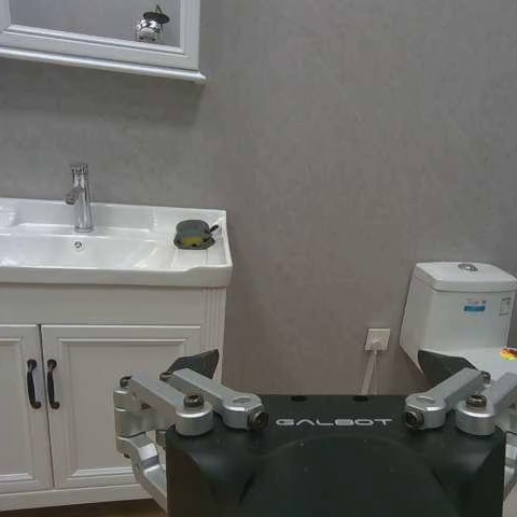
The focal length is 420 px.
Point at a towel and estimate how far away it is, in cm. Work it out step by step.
Pixel: (196, 233)
Edges: (175, 234), (212, 234)
Apparent size = 212 − 175 = 37 px
Physical size ≈ 10.4 cm
Distance = focal length × physical size ÷ apparent size = 420 × 10.4 ÷ 37 = 118.1 cm
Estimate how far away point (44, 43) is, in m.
1.012
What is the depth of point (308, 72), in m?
1.260
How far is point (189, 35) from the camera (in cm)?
107.0
